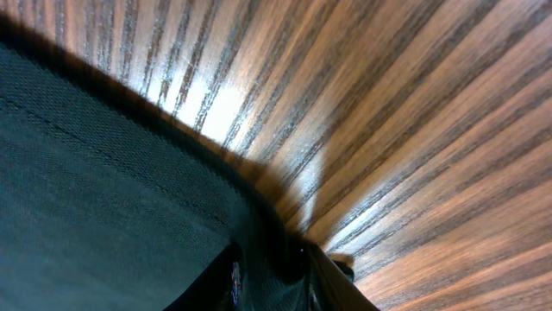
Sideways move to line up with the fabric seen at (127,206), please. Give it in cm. 4.9 centimetres left.
